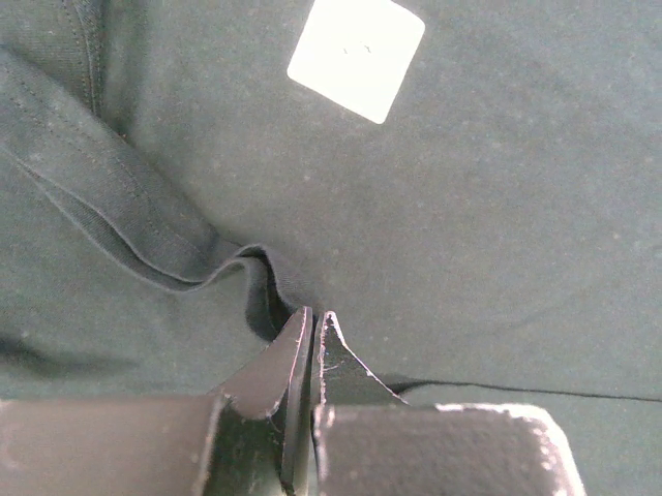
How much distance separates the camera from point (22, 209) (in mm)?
160

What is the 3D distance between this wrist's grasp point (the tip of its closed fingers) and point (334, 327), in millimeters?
26

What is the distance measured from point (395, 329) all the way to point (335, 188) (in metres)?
0.088

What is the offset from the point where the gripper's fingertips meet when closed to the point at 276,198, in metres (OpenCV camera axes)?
(-0.021, -0.049, 0.044)

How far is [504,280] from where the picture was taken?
23.8 centimetres

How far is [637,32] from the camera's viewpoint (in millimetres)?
213

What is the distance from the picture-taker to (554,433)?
3.2 cm

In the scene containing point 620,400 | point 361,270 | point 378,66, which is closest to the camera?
point 378,66

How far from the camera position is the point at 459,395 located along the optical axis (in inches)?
9.89

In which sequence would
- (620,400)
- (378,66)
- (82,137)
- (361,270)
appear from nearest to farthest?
(82,137)
(378,66)
(361,270)
(620,400)

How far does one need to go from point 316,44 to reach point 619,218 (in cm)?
20.7

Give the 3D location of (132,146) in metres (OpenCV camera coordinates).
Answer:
(-0.088, -0.045, 0.171)

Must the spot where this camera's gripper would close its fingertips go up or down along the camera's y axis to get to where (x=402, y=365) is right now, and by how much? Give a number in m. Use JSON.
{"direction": "down", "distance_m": 0.043}

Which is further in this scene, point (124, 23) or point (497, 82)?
point (497, 82)

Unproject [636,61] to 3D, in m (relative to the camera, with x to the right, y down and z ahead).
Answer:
(0.163, -0.104, 0.218)

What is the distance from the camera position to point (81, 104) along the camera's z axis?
153 millimetres

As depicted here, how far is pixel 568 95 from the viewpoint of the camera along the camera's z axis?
214 millimetres

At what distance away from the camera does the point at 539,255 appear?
0.782 feet

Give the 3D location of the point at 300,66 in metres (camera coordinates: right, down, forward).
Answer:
(-0.017, -0.082, 0.178)

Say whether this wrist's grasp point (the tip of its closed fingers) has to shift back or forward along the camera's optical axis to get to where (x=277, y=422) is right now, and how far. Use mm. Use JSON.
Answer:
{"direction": "back", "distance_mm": 91}

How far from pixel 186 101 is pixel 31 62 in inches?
2.14

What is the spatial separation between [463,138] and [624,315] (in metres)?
0.175

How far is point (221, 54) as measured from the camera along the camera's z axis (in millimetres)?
170

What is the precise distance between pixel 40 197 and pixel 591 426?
36.5 centimetres

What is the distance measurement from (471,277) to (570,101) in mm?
109

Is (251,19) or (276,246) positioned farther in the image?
(276,246)
